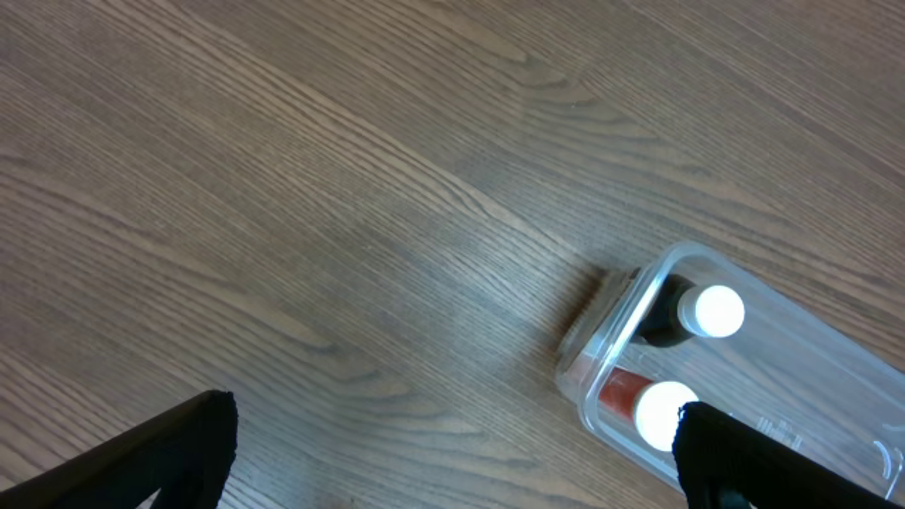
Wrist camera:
Operator: Does aligning the hand with the container near <786, 375> involve moving right? Yes or no?
Robot: Yes
Operator: How far forward is the container near <786, 375>, measured from the fingertips along where the gripper points? Measure in millimetres.
Robot: 227 mm
